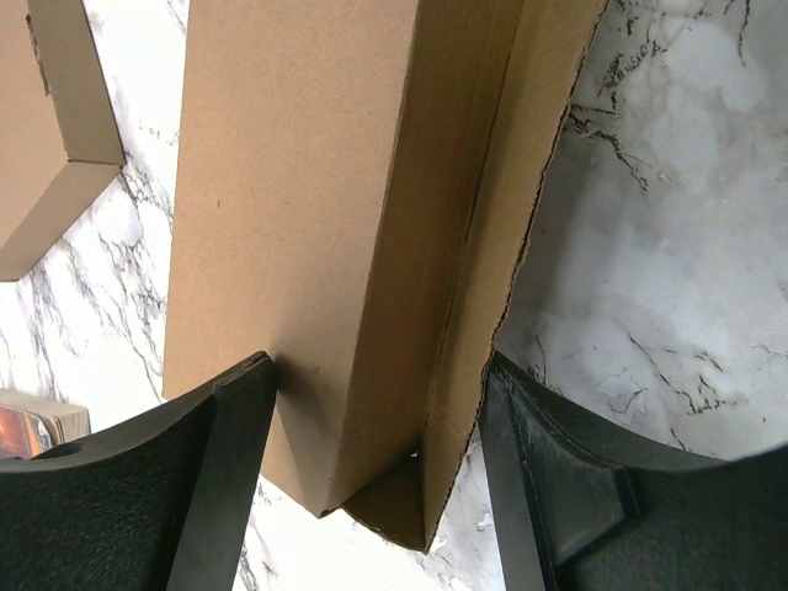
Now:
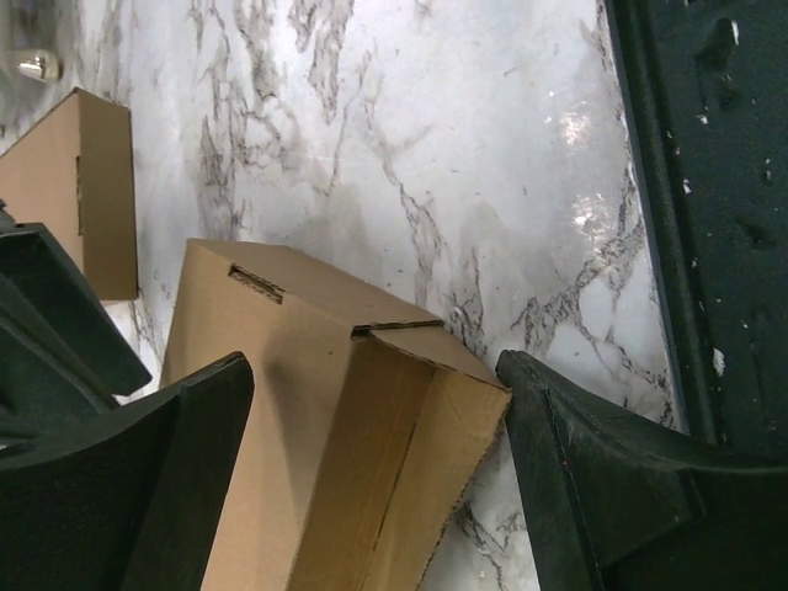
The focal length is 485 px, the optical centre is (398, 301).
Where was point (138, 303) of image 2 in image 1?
[128, 169]
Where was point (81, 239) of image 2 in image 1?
[51, 99]
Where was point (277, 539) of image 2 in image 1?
[345, 135]
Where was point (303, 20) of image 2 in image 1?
out of view
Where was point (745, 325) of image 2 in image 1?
out of view
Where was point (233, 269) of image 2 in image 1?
out of view
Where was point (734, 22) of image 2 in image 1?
out of view
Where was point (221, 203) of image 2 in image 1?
out of view
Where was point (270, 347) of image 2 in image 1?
out of view
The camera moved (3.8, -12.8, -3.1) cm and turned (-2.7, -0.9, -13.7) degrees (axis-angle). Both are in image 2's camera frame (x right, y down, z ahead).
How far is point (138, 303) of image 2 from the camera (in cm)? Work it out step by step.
In image 1: (128, 169)
Lens distortion: small
With the camera's turn undone = (128, 169) rotated by (2.7, 0.9, 13.7) degrees = (175, 85)
Shift in y = 85 - 303 = -218 px
Pixels from centre = 85 - 301 = -216 px
Depth = (focal length * move down - pixels from centre * move ahead) / shift = (485 * (-12.8) - (-216) * (-3.1)) / (-218) = (-6208 - 669.6) / (-218) = -6877.6 / (-218) = 31.5 cm
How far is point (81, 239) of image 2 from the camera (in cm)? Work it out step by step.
In image 1: (51, 99)
Lens distortion: small
With the camera's turn undone = (51, 99) rotated by (2.7, 0.9, 13.7) degrees = (115, -3)
Shift in y = -3 - 239 = -242 px
Pixels from centre = -3 - 301 = -304 px
Depth = (focal length * move down - pixels from centre * move ahead) / shift = (485 * (-12.8) - (-304) * (-3.1)) / (-242) = (-6208 - 942.4) / (-242) = -7150.4 / (-242) = 29.5 cm
